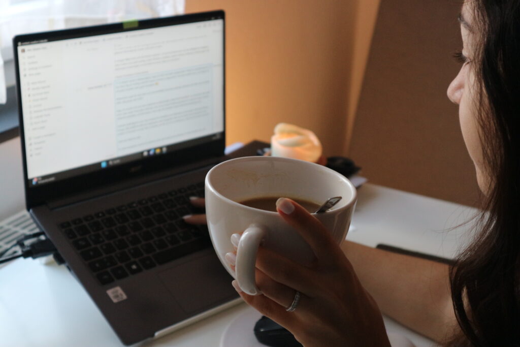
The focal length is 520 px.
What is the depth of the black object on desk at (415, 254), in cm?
86.5
